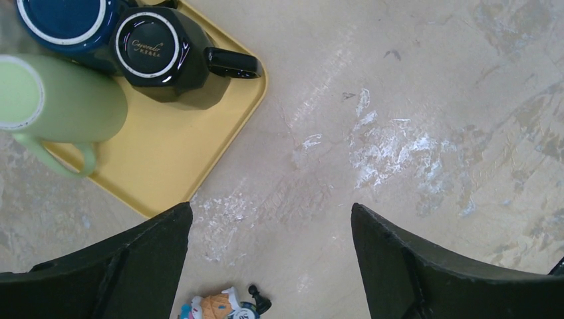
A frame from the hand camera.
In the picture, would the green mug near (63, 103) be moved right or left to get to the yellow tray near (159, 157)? right
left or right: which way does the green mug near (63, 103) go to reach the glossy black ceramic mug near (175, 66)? right
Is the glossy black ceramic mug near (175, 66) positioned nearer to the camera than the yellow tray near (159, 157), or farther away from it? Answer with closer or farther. closer
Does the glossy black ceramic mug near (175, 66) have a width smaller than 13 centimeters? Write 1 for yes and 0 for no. 1
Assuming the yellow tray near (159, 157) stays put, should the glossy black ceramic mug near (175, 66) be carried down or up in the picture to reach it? down
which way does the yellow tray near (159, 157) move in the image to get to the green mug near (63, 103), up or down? up
